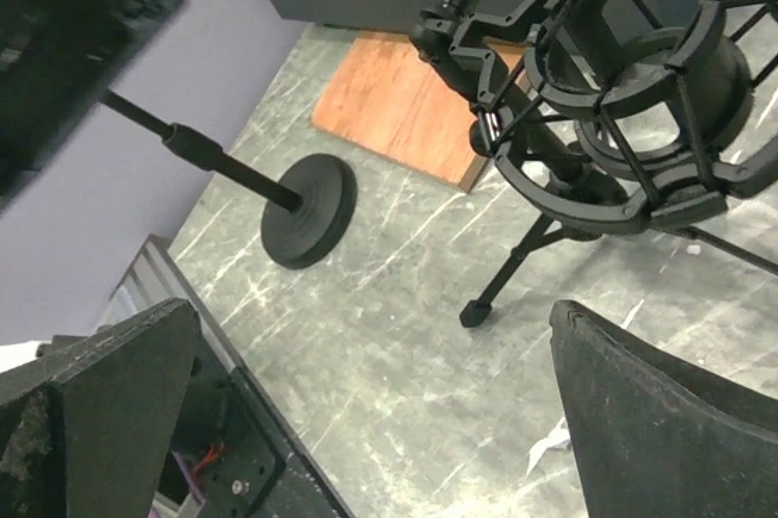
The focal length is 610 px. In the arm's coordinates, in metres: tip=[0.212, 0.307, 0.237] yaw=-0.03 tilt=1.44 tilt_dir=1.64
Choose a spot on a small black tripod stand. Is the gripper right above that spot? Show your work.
Small black tripod stand: at (309, 196)
Where the gripper would land: (666, 454)
Offset right in the picture ~ -0.246 m
Offset up in the picture ~ 0.244 m
Picture right, in the arm's axes = (cos(yaw), sin(yaw)) = (cos(-0.03), sin(-0.03)) = (1.000, -0.030)
Picture up, in the arm's axes = (-sin(yaw), cos(yaw)) = (0.030, 1.000)
Move = offset right * picture right + offset up * picture up = -0.246 * (1.000, -0.030) + 0.244 * (0.030, 1.000) = (-0.239, 0.251) m
Goal = tip + move = (0.212, 0.307) + (-0.239, 0.251) = (-0.027, 0.558) m
Distance to move = sqrt((-0.239)**2 + 0.251**2) = 0.347 m
Lined up (within 0.02 m)? 0.347 >= 0.02, so no
